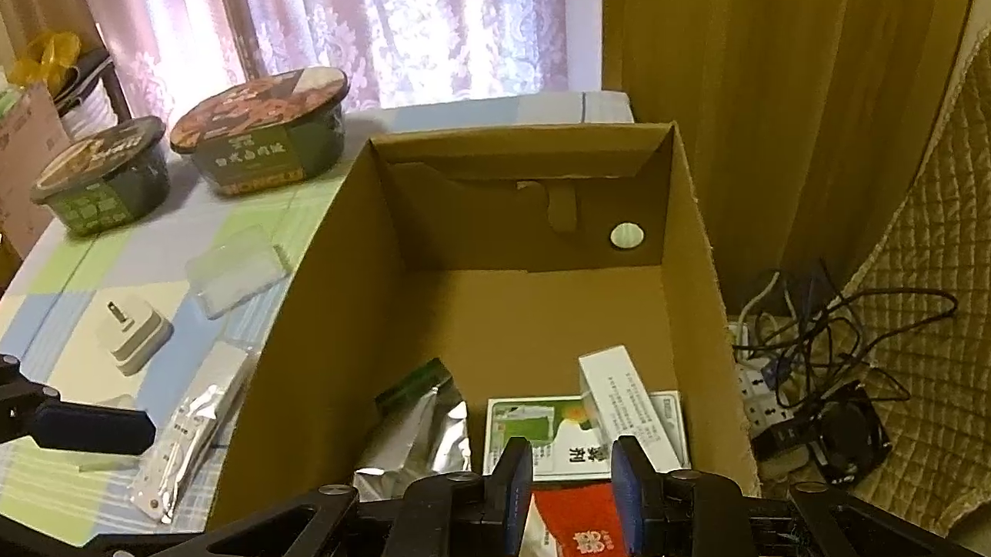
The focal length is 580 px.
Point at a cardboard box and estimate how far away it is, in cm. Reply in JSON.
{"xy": [465, 249], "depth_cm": 43.6}
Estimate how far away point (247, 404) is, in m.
0.23
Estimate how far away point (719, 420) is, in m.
0.24
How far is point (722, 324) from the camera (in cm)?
24.4
